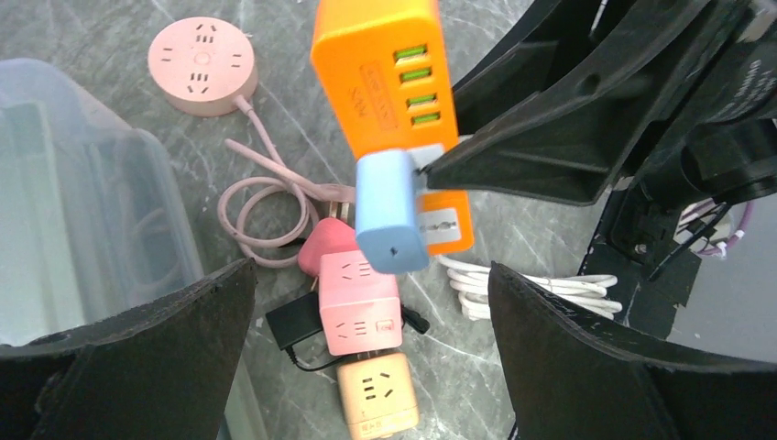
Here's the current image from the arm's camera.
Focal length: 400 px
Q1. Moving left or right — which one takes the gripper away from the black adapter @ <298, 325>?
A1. right

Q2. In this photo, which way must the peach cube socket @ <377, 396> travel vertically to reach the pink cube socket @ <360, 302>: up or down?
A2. up

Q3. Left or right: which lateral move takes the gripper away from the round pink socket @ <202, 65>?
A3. right

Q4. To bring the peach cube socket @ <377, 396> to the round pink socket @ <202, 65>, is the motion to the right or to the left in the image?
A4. left

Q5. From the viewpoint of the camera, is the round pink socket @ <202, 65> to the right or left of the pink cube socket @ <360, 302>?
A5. left

